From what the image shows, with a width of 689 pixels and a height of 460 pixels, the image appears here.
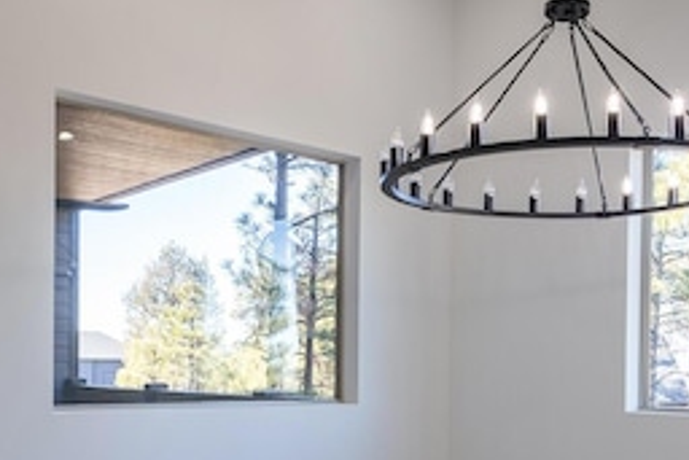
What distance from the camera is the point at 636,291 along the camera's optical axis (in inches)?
194

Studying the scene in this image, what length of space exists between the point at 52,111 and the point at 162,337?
3.97 ft

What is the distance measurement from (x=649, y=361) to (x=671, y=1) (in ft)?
6.38

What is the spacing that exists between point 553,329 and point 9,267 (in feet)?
9.55

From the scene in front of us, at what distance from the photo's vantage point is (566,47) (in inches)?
214

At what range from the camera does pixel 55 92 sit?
14.3ft

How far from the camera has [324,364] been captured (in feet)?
17.6

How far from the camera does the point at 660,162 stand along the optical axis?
16.5 feet

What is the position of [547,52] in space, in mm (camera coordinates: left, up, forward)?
(-1219, 1035, 5498)

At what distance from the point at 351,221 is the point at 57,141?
175 centimetres

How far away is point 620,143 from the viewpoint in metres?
2.47

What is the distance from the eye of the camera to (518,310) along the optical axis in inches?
214

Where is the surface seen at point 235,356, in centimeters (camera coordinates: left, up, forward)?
(59, -70, 501)

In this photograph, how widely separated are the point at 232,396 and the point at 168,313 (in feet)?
1.89

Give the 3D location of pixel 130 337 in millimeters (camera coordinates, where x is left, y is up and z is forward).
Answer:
(1057, -553, 4638)

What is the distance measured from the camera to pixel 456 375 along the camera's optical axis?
18.8ft

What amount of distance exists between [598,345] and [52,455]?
9.47 feet

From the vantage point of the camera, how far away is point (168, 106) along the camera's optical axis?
4.70m
